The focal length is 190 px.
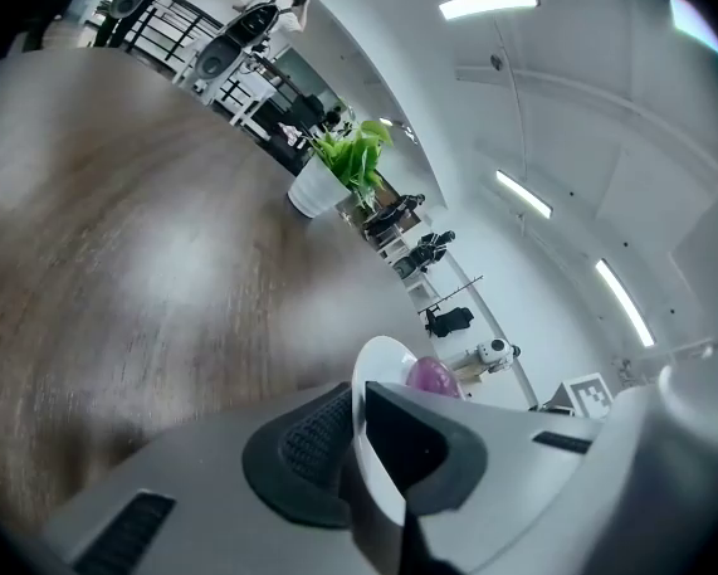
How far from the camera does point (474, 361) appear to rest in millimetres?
2756

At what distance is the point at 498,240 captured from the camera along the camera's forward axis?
3470 mm

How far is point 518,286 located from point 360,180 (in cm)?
407.0

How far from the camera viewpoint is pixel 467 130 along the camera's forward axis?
9.519ft

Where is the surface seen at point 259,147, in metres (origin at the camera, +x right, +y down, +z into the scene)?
(-0.229, -0.326, 0.356)

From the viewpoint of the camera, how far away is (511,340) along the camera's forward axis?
9.323 ft

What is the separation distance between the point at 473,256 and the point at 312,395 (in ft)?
14.313

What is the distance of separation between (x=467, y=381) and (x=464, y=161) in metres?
4.524

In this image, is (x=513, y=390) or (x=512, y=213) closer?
(x=513, y=390)

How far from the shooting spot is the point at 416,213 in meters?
4.690

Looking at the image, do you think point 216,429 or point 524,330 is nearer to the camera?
point 216,429

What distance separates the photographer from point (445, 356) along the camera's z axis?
3376mm

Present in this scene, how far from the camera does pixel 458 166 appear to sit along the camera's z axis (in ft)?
11.624

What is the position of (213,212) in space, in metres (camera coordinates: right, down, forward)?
(-0.153, -0.080, 0.164)

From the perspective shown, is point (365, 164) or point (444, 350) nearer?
point (365, 164)

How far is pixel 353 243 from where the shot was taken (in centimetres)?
54.2

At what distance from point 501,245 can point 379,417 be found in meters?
4.547
